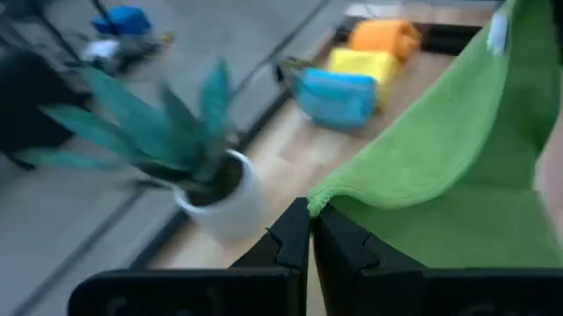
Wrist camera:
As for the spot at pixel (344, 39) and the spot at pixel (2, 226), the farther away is the spot at pixel (2, 226).
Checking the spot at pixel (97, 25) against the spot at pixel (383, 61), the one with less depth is the spot at pixel (383, 61).
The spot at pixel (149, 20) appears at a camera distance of 134.5 inches.
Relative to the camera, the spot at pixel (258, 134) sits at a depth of 19.4 inches.
